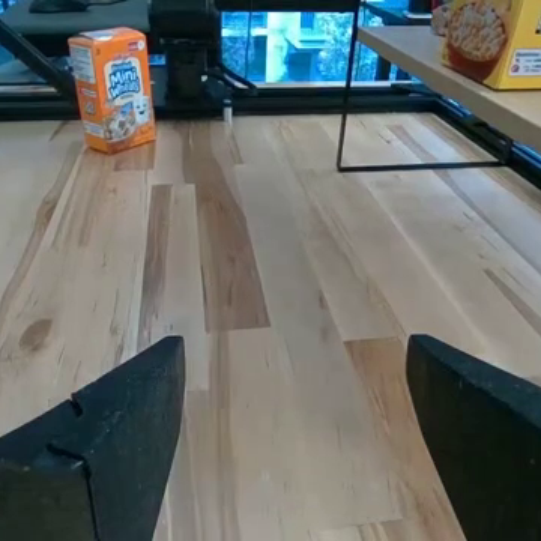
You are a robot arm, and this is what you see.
(1) How far would the fingers have to move in a straight line to touch the yellow box at (511, 42)?
Solution: 24.2 cm.
